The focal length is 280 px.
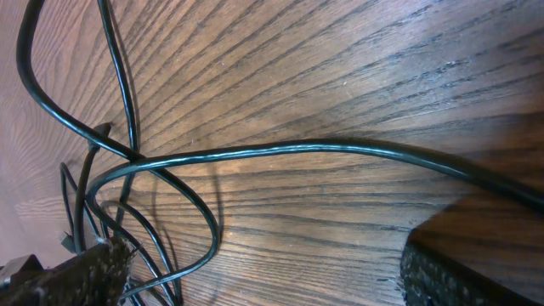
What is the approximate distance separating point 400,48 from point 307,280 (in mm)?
107

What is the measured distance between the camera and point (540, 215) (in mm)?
72

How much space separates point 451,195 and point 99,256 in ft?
0.343

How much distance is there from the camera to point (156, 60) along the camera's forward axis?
0.152 metres

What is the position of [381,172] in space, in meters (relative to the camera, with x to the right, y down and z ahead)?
(0.038, 0.007, 0.095)

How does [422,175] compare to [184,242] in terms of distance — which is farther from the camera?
[184,242]

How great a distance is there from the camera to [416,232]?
0.093 meters

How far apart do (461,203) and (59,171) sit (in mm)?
411

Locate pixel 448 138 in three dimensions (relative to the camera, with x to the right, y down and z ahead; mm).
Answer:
(52, -4, 80)

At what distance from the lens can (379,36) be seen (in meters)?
0.083

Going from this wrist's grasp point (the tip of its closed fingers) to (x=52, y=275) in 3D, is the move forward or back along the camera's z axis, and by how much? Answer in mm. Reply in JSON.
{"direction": "back", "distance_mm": 31}

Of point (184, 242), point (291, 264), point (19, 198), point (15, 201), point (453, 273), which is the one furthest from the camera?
point (15, 201)

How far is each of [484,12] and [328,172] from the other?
6.6 cm

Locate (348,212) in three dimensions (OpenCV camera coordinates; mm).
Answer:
(31, 24, 107)

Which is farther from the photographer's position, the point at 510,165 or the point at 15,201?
the point at 15,201

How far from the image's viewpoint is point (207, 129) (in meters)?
0.143

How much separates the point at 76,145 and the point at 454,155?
31.4 centimetres

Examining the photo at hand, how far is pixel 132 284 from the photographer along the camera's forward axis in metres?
0.281

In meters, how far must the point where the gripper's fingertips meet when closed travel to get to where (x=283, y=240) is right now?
0.040

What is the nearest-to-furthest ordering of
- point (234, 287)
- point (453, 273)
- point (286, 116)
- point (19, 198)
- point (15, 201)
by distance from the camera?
point (453, 273) → point (286, 116) → point (234, 287) → point (19, 198) → point (15, 201)

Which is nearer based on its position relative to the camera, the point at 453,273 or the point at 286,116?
the point at 453,273

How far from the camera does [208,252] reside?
0.551 feet

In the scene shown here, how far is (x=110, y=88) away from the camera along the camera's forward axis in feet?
0.635

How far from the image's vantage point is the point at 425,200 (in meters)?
0.088

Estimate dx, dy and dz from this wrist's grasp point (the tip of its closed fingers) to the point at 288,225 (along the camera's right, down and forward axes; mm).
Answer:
(9, 0, 33)

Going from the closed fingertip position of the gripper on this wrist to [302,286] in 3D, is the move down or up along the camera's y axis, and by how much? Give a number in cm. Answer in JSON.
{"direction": "down", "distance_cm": 3.1}
